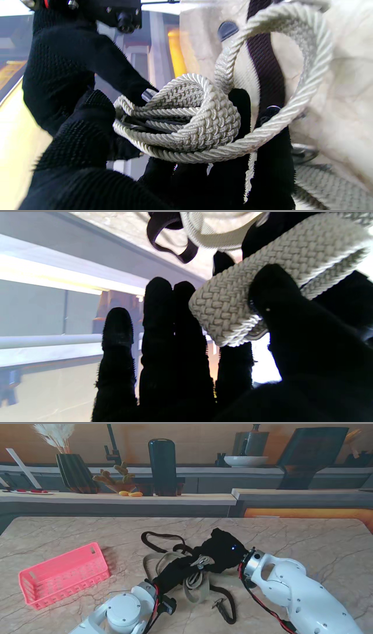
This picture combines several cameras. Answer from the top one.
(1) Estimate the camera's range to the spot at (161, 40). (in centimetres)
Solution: 85.0 cm
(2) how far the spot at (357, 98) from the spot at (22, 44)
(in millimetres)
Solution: 1084 mm
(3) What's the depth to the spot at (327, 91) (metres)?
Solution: 0.132 m
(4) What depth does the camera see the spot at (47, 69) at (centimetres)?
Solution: 11.9 cm
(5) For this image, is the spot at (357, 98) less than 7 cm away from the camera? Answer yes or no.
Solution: no
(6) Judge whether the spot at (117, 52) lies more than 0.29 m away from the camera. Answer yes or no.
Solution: no
